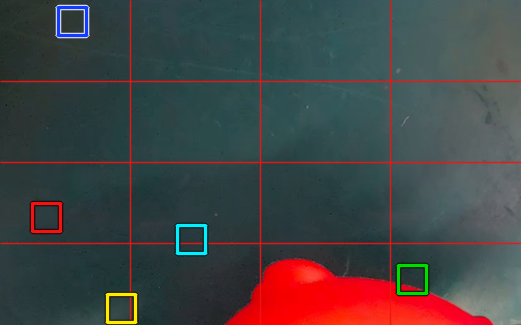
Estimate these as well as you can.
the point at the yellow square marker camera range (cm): 15
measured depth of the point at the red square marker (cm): 14
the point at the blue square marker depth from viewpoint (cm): 14
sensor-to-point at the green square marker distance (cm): 17
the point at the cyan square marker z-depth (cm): 15
